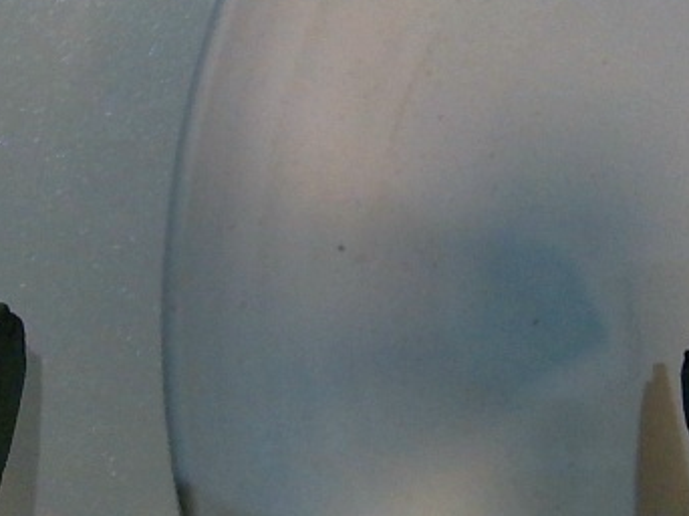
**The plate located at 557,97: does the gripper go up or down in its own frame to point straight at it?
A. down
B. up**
B

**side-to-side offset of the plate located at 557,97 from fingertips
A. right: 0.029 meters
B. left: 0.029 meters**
A

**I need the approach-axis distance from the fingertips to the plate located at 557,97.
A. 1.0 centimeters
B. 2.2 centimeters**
B

